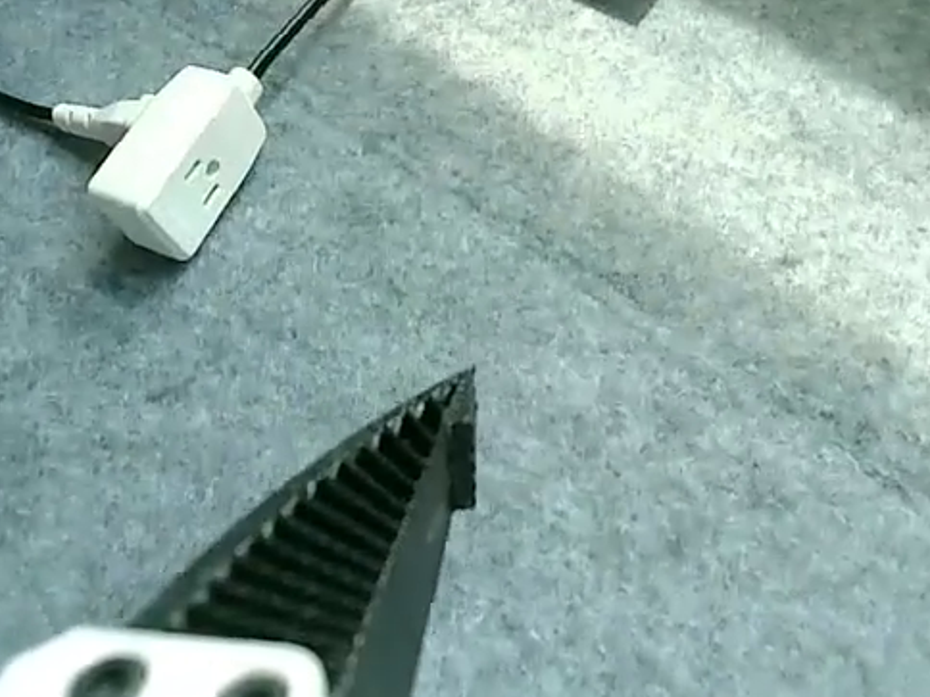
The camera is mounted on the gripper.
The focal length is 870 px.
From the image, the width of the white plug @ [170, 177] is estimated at 4.0 centimeters.
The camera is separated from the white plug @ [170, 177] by 22.2 centimeters.
